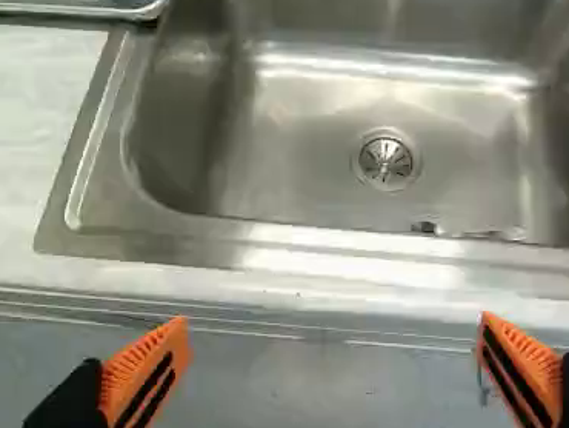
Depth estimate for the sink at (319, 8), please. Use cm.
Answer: 56.1 centimetres.
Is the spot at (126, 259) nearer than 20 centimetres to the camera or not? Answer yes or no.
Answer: No.
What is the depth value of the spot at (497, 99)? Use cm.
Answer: 56.4 centimetres.
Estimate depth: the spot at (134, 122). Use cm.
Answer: 36.6 centimetres.
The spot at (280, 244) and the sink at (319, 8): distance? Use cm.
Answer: 41.9 centimetres.
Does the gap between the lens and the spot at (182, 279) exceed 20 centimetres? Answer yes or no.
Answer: Yes.
